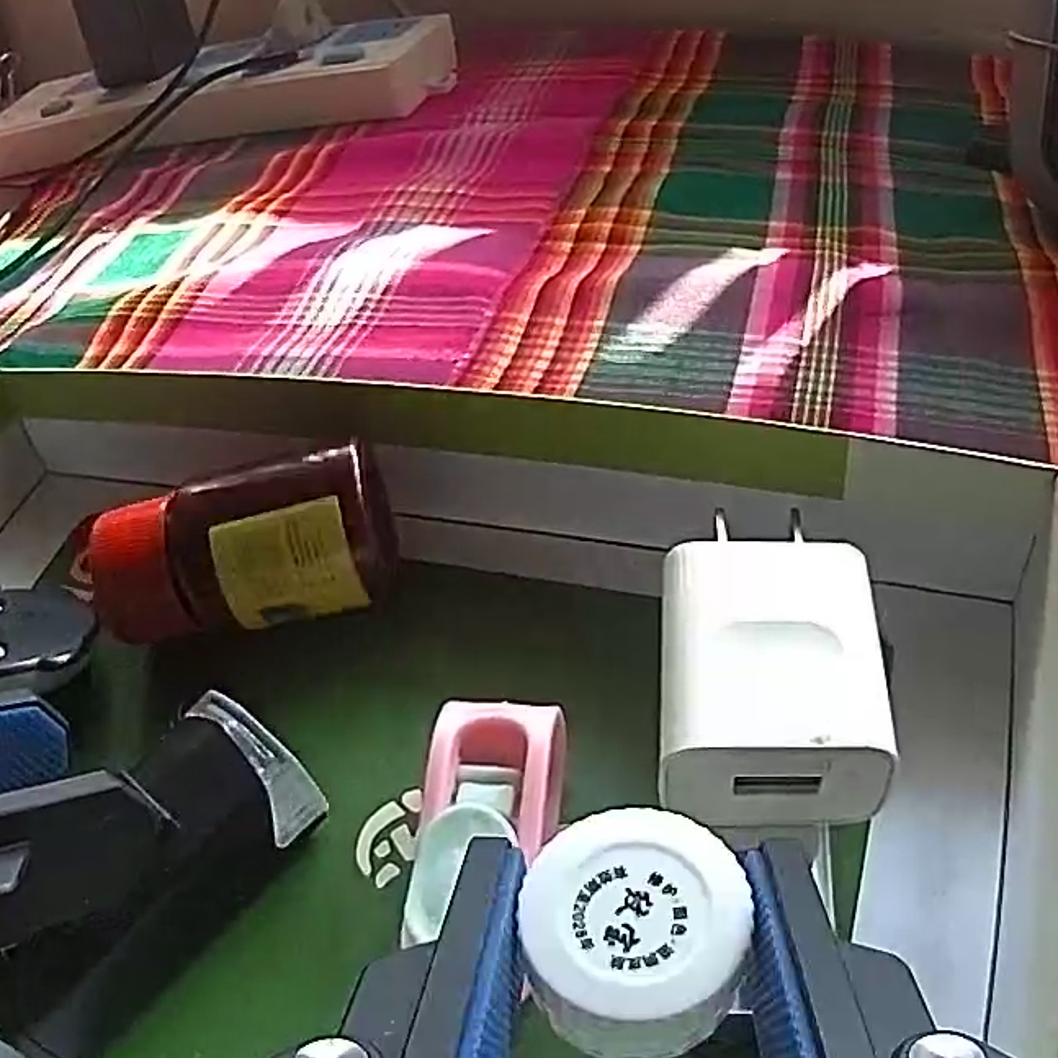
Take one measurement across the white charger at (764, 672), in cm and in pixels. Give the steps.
True span ≈ 3.2 cm
Edge pixels: (663, 672), (885, 672)
Apparent span = 885 - 663 = 222 px
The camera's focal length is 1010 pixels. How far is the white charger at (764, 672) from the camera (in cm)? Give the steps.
Depth = focal length × true span / apparent span = 1010 × 3.2 / 222 = 14.6 cm
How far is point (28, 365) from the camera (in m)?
0.272
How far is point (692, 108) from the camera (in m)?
0.356
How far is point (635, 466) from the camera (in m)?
0.182
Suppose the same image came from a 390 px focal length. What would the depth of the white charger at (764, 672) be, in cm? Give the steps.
Depth = focal length × true span / apparent span = 390 × 3.2 / 222 = 5.6 cm
